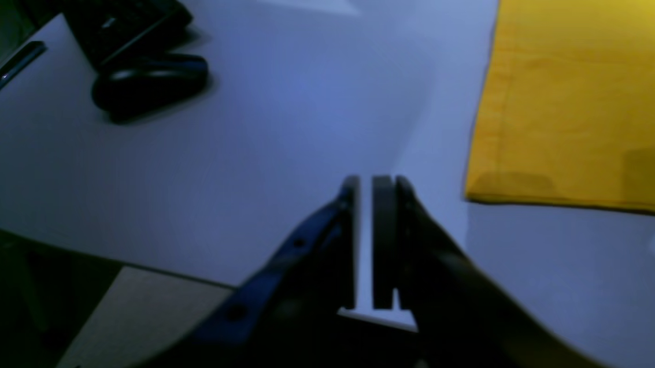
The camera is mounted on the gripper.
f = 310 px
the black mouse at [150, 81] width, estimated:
5 cm.
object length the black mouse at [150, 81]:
11 cm.
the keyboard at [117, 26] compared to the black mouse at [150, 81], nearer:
The black mouse.
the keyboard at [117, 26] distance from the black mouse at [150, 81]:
17 cm.
